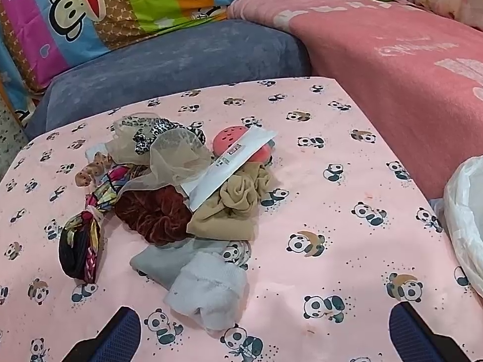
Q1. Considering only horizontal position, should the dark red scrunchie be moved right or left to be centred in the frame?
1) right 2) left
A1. 1

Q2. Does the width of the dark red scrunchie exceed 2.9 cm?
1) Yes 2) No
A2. 1

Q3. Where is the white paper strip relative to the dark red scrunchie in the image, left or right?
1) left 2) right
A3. 2

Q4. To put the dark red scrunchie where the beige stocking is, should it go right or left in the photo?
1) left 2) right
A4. 2

